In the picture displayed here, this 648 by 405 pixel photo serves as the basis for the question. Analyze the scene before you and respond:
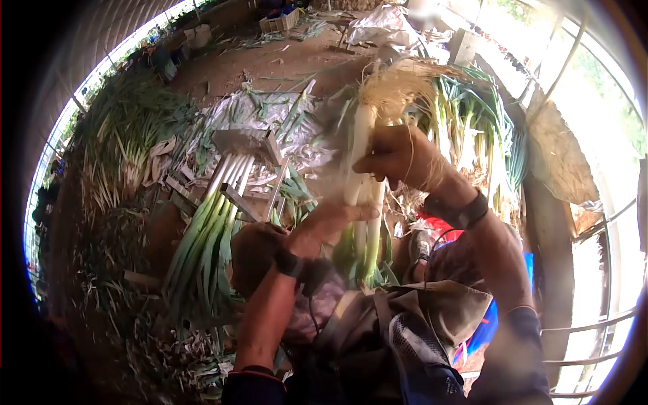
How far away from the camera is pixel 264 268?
1.290 feet

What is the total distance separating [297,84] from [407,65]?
4.866 feet

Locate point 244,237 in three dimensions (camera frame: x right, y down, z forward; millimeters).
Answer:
(-190, 64, 388)

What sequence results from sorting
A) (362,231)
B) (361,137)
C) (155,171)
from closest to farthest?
(361,137) → (362,231) → (155,171)

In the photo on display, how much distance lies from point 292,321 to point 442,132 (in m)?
0.863

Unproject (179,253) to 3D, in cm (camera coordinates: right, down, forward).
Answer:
(-56.5, 16.8, 56.6)

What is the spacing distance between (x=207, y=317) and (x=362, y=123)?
2.454 ft

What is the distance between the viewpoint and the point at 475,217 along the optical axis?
0.222 m

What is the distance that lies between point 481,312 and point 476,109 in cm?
86.8

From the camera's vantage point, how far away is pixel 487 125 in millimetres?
723

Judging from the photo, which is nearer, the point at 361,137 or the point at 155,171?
the point at 361,137

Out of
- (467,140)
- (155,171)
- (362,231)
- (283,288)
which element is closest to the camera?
(283,288)

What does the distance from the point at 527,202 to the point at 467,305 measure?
39.92 inches

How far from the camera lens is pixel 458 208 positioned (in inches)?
9.09

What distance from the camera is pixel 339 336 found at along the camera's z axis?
0.393 metres

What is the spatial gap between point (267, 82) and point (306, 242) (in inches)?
64.99

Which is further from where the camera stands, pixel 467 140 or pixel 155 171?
pixel 155 171

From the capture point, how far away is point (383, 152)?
26.2 centimetres

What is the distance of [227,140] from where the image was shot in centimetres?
76.0

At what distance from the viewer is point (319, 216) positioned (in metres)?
0.317

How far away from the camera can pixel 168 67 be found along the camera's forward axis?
1483 mm

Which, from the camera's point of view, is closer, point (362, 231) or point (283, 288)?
point (283, 288)

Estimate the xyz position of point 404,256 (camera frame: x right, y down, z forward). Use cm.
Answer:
(27.9, 21.3, 82.7)
